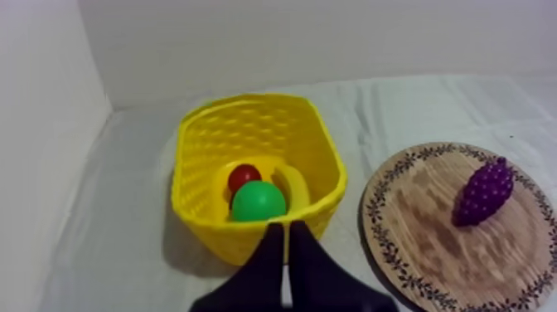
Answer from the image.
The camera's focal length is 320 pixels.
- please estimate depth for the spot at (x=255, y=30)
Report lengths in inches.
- about 24.6 inches
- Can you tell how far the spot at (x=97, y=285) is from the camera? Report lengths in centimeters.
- about 35.7 centimeters
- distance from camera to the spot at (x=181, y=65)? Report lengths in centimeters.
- about 65.8 centimeters
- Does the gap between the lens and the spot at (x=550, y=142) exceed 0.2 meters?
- yes
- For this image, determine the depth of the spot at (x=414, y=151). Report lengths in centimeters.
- about 48.7 centimeters
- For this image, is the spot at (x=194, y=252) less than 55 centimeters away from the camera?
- yes
